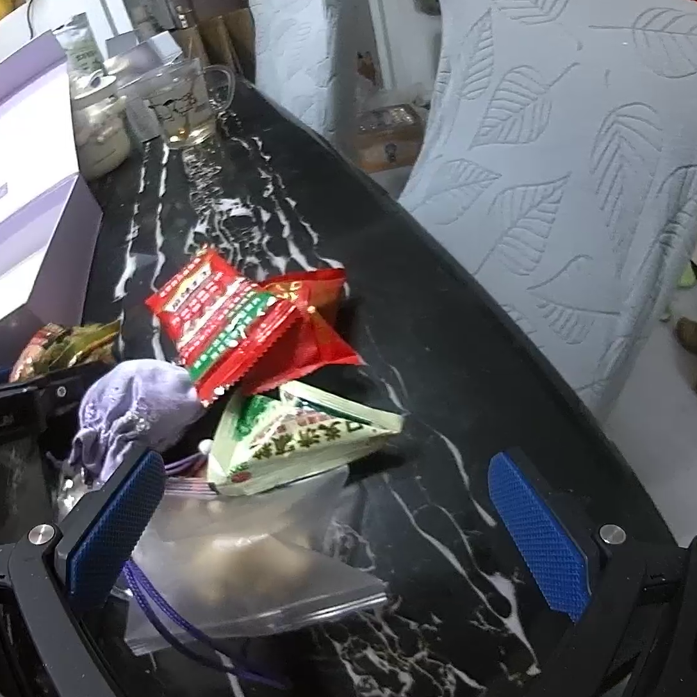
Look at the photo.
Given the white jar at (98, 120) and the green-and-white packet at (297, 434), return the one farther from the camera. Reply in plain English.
Between the white jar at (98, 120) and the green-and-white packet at (297, 434), the more distant from the lens is the white jar.
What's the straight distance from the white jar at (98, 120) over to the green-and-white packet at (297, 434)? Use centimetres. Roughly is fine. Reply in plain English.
Straight-line distance, the white jar at (98, 120) to the green-and-white packet at (297, 434): 50 centimetres.
